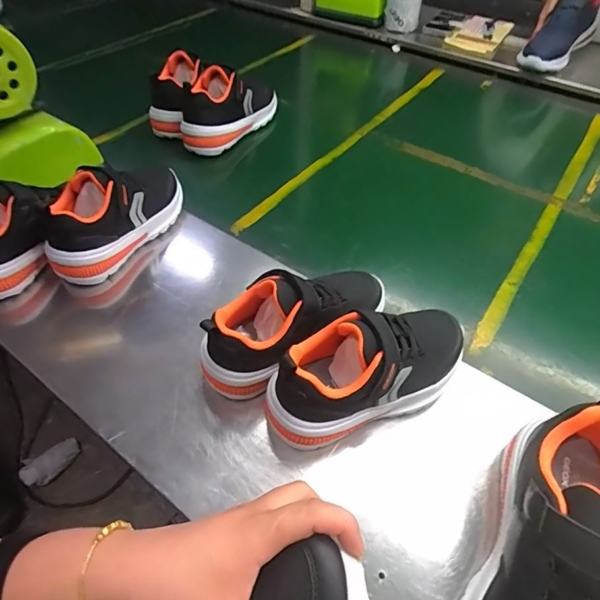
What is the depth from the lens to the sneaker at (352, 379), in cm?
35.0
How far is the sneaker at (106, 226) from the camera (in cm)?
48.1
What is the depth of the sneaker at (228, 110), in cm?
68.0
